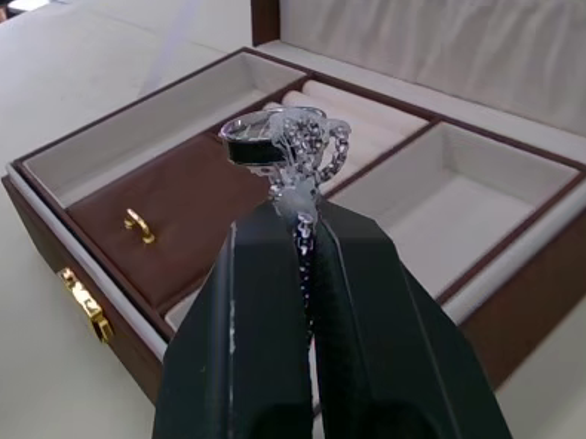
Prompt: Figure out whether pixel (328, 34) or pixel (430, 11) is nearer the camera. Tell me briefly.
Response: Comparing how far pixel (430, 11) and pixel (328, 34) are from the camera, the nearer is pixel (430, 11).

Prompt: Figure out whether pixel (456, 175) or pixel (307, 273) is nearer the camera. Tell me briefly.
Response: Comparing how far pixel (307, 273) and pixel (456, 175) are from the camera, the nearer is pixel (307, 273).

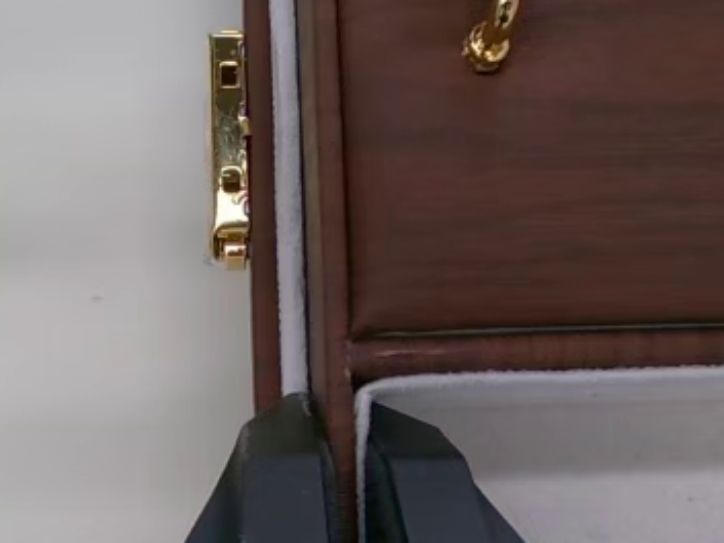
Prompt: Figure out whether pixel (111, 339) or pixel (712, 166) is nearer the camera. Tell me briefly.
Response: Comparing how far pixel (712, 166) and pixel (111, 339) are from the camera, the nearer is pixel (712, 166).

